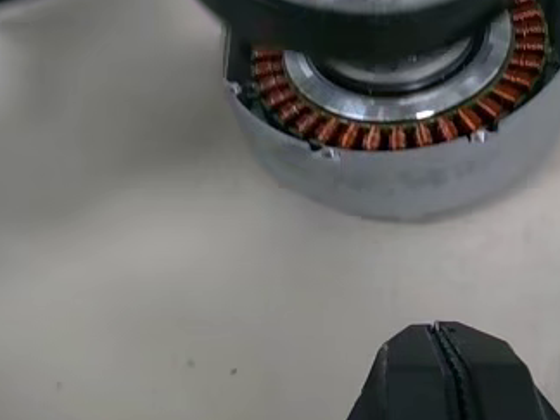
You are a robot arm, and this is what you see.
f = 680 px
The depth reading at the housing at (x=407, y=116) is 0.157 m.
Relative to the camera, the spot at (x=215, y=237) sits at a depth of 0.177 m.
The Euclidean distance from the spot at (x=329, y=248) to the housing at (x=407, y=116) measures 0.036 m.
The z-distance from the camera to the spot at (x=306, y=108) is 0.166 m.
